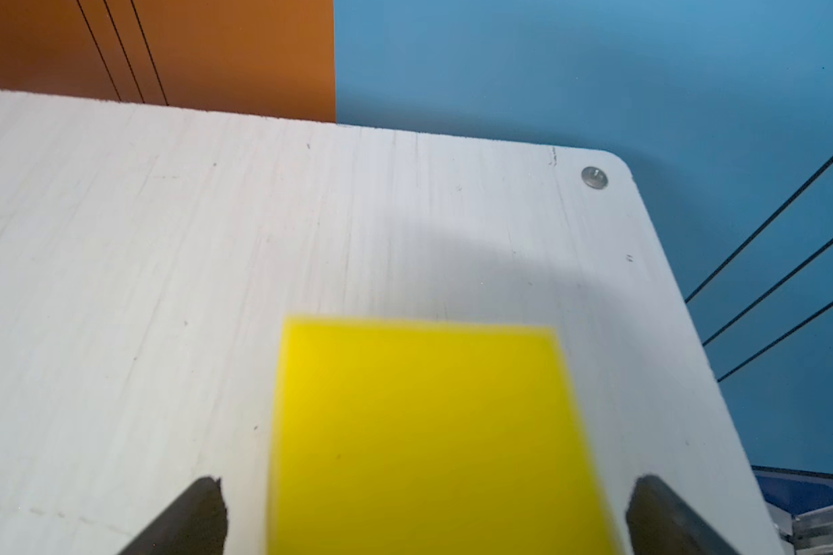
- Find the depth of the yellow foam sponge near (442, 538). (in m)
- 0.085 m
